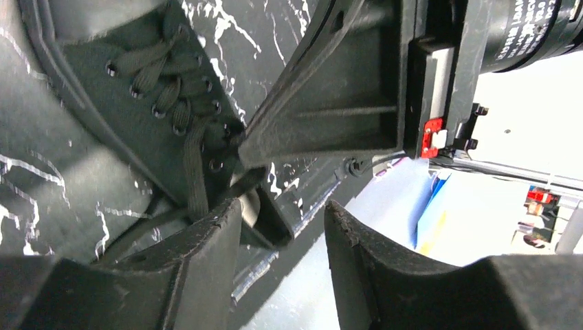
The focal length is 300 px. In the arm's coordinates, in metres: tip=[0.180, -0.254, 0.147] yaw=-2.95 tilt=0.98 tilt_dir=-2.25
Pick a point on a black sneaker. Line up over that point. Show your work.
Black sneaker: at (120, 51)
Where the gripper would land: (204, 173)
Gap right in the image: about -0.031 m
Gap up in the image: about 0.074 m
Image right, in the arm's axes = (cos(yaw), sin(yaw)) = (cos(-2.95), sin(-2.95)) = (-0.982, -0.190)
Image up, in the arm's axes = (-sin(yaw), cos(yaw)) = (0.190, -0.982)
Move = gap right * image right + gap up * image up = -0.031 * (-0.982, -0.190) + 0.074 * (0.190, -0.982) = (0.045, -0.067) m
New position = tip + move = (0.180, -0.254) + (0.045, -0.067) = (0.225, -0.321) m
Length of the move = sqrt(0.045^2 + (-0.067)^2) = 0.081 m
Lined up already (within 0.02 m)? 0.081 >= 0.02, so no
